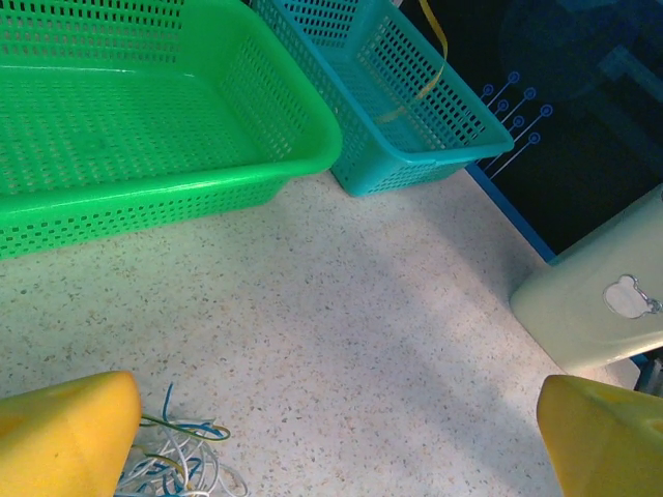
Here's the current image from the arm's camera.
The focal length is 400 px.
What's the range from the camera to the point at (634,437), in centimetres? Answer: 6.5cm
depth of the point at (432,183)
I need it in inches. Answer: 22.9in
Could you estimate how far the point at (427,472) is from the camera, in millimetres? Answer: 328mm
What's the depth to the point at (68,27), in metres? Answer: 0.364m
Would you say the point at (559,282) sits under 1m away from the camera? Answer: yes
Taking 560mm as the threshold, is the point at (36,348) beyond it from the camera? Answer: no
